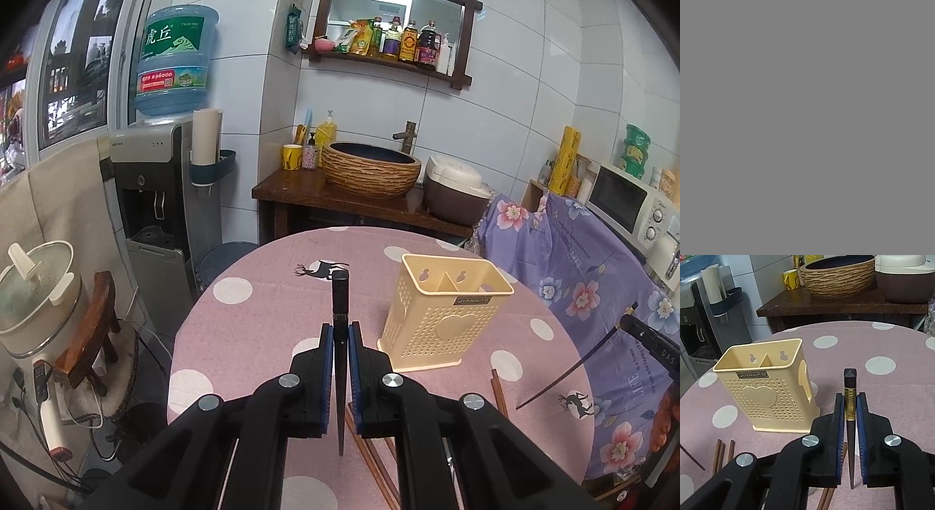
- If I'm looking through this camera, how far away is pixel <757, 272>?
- Approximately 97.3 centimetres
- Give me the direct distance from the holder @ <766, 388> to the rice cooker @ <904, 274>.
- Approximately 59.4 centimetres
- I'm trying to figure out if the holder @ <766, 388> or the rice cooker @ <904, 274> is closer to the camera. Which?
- The holder
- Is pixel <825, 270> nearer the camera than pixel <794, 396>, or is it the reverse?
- Pixel <794, 396>
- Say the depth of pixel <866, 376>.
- Approximately 45.9 centimetres
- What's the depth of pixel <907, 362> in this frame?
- Approximately 45.3 centimetres
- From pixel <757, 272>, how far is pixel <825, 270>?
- Approximately 41.0 centimetres
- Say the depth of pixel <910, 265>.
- Approximately 57.3 centimetres
